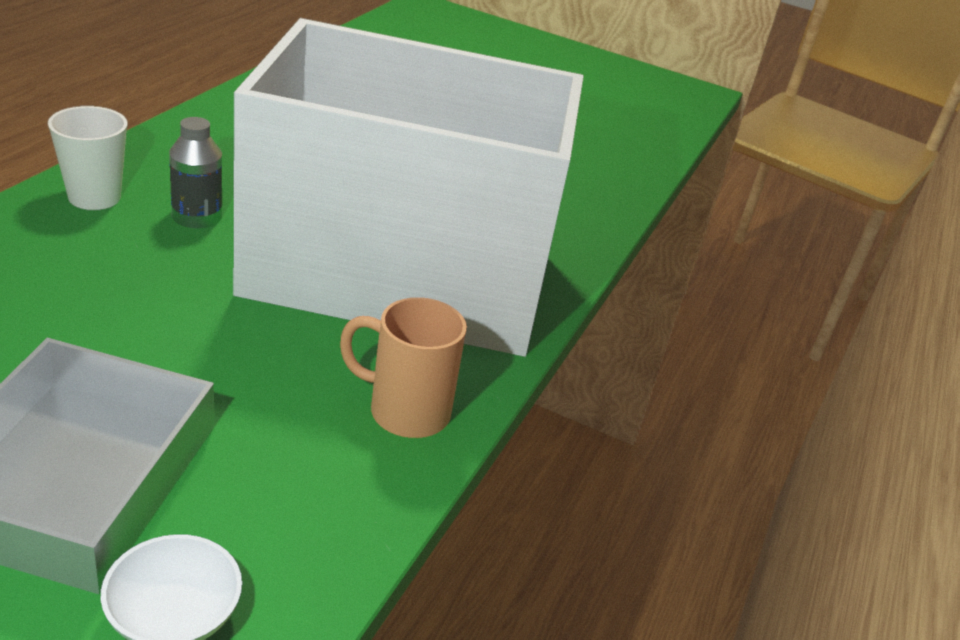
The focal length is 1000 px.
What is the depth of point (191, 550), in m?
0.72
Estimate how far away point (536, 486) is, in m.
1.99
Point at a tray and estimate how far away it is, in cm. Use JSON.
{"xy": [90, 457], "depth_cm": 80.0}
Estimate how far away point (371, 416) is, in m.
0.89
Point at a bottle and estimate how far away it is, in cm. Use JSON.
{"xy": [196, 176], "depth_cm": 105.5}
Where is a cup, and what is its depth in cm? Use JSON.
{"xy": [92, 157], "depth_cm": 104.6}
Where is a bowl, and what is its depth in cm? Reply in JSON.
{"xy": [171, 589], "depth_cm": 71.1}
